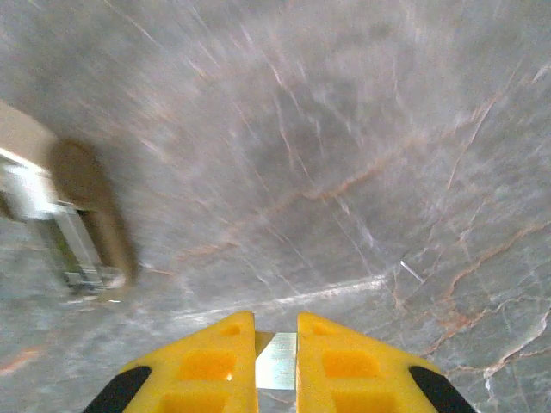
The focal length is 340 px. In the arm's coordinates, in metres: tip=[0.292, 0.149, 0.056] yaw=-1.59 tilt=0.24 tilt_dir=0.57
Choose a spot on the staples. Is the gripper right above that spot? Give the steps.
Staples: pixel (275, 366)
Spot straight below the gripper: (280, 330)
Gap right in the picture ≈ 0.000 m
Gap up in the picture ≈ -0.005 m
Picture right, in the arm's axes = (cos(yaw), sin(yaw)) = (cos(-1.59), sin(-1.59)) = (-0.019, -1.000)
Picture up, in the arm's axes = (-sin(yaw), cos(yaw)) = (1.000, -0.019)
Move = gap right × picture right + gap up × picture up = 0.000 × (-0.019, -1.000) + (-0.005) × (1.000, -0.019) = (-0.005, 0.000) m
Target = tip + move = (0.292, 0.149) + (-0.005, 0.000) = (0.287, 0.149) m
Distance to move = √((-0.005)² + 0.000²) = 0.005 m
Lined up (within 0.02 m)? 0.005 < 0.02, so yes
